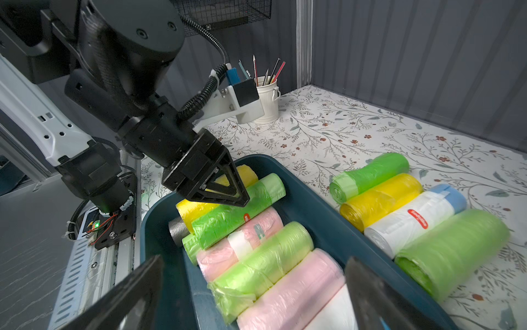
Operator: Which way should the bright green roll seen at (350,183) slide to get closer to the centre of the photo, right or left?
Robot: Left.
Operator: Would the test x < width / 2 evaluate to true for the yellow roll seen at (383,198)?
Robot: No.
Operator: A card covers exactly one half of the image, left or right. Which half must it be if the yellow roll seen at (383,198) is showing?
Robot: Left.
Operator: Would you agree or disagree with calling it a mistake to say the bright green roll seen at (350,183) is right of the gripper from the camera's view?
Robot: Disagree.
